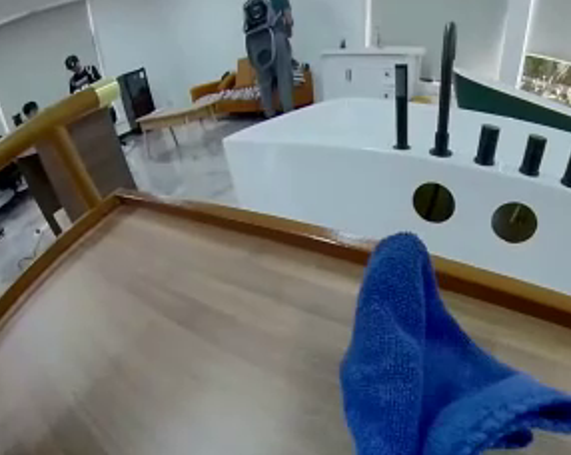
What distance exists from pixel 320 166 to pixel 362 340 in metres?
0.795

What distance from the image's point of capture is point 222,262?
23.3 cm

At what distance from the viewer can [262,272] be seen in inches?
8.29

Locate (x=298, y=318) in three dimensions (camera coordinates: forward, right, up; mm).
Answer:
(169, 6, -50)

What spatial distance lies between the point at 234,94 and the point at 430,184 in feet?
13.187

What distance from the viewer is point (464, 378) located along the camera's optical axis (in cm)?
8.2

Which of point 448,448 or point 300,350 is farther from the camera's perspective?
point 300,350

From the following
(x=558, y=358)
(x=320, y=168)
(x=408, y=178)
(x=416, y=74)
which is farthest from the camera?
(x=416, y=74)

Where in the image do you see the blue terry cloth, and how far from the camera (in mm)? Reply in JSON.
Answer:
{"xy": [416, 378], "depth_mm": 81}

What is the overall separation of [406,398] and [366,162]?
29.05 inches

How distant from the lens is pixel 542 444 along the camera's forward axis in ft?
0.228

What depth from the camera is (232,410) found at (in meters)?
0.133

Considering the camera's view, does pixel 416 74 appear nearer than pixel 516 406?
No

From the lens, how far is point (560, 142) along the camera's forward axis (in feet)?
2.499

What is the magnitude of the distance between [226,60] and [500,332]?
5.222 m

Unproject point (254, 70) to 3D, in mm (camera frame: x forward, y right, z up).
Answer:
(3505, -408, 1718)

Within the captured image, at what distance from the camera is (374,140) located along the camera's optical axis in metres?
0.798

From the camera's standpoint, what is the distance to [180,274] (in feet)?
0.777
